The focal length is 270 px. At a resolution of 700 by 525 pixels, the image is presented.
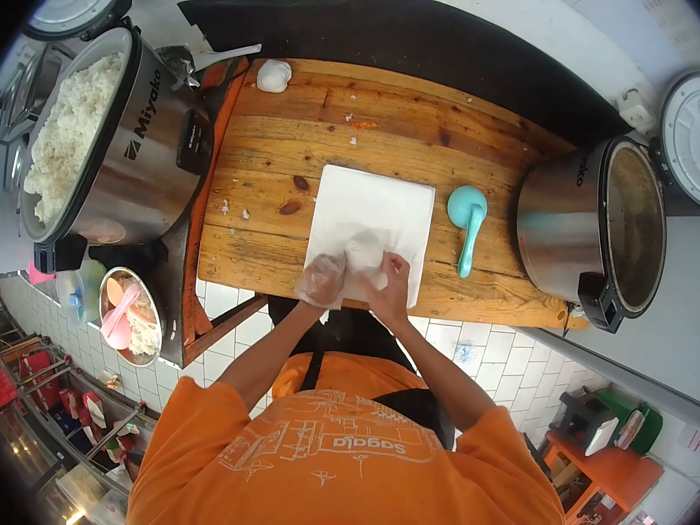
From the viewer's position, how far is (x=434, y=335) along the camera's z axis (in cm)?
139.0

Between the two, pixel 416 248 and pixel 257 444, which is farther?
pixel 416 248

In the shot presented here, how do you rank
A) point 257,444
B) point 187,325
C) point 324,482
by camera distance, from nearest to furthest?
1. point 324,482
2. point 257,444
3. point 187,325

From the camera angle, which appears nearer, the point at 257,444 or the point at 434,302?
the point at 257,444

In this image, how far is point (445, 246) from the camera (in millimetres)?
603

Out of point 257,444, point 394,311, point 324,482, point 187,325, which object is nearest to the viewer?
point 324,482

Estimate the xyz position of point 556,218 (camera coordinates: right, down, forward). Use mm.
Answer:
(388, -85, 393)

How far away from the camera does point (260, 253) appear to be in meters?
0.57

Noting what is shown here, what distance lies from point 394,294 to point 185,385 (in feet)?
1.24

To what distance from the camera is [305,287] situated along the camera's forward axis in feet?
1.61

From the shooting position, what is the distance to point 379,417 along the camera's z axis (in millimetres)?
330

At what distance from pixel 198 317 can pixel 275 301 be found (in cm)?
52.7

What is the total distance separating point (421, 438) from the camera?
27.6cm

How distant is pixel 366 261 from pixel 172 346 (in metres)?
0.50

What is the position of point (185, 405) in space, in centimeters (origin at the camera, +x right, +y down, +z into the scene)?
(-22.0, 18.8, 26.9)

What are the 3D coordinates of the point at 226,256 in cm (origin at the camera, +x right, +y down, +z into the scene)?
(-28.1, -1.3, 56.5)

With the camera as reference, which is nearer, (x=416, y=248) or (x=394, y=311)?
(x=394, y=311)

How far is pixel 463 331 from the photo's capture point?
1367 millimetres

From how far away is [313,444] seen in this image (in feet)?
0.82

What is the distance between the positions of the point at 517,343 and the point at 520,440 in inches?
56.70

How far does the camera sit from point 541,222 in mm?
438

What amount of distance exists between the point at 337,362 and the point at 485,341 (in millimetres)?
1174

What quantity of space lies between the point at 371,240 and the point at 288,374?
1.080 feet
